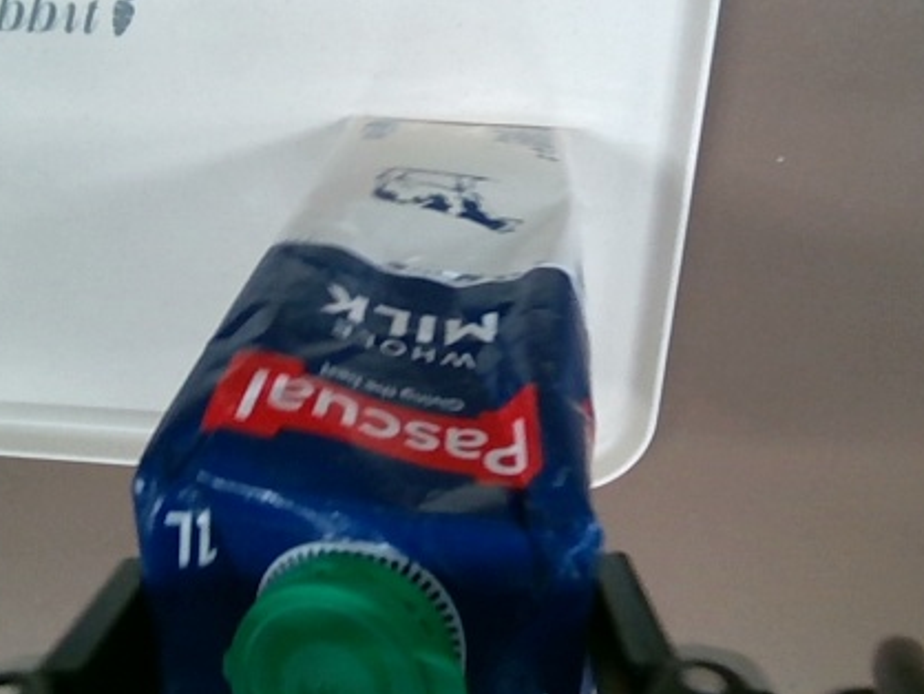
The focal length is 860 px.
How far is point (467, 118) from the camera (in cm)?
29.1
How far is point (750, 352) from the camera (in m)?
0.322
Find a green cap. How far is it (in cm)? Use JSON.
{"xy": [345, 675], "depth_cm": 12.0}
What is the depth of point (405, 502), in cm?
12.4
